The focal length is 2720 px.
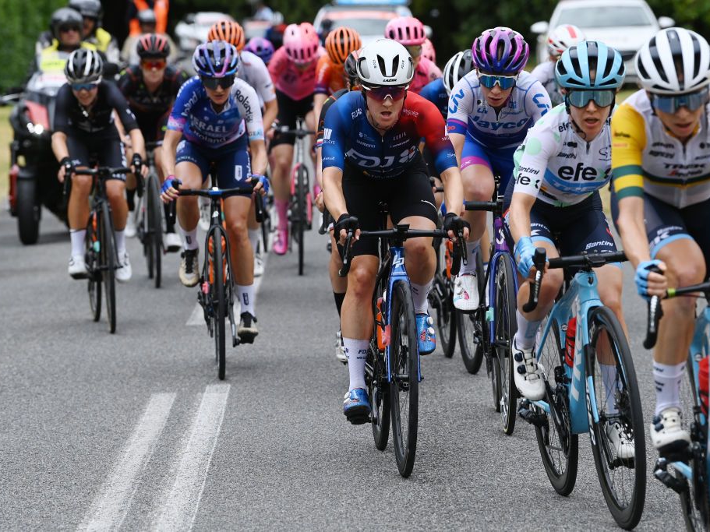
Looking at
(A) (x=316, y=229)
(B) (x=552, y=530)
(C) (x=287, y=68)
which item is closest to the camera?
(B) (x=552, y=530)

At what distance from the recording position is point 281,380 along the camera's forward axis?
16.9 m

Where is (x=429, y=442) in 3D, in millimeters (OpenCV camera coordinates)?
(378, 903, 13909)

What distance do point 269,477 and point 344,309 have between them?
121 cm

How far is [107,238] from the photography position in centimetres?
2008

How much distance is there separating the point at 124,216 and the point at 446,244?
4.08 metres

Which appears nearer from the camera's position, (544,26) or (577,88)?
(577,88)

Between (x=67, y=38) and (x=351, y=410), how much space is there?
16721 millimetres

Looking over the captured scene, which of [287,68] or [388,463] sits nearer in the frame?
[388,463]

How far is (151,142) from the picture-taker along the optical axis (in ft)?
83.2

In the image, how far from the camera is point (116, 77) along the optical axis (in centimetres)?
2736

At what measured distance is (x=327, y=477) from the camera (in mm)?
12640

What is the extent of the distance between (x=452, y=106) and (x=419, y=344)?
405 cm

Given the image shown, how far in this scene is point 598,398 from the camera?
1115cm

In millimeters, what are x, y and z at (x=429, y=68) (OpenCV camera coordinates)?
(593, -1578, 21801)

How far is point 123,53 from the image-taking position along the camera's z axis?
4748 cm

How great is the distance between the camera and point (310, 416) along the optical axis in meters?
15.1

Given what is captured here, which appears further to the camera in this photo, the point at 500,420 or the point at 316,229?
the point at 316,229

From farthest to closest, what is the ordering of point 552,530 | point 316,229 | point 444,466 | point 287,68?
1. point 316,229
2. point 287,68
3. point 444,466
4. point 552,530

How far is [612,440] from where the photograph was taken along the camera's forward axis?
10921mm

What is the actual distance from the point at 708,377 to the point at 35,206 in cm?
2145

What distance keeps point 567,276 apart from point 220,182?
7.70m

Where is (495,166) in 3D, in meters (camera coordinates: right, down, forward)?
(0.89, -0.63, 17.26)
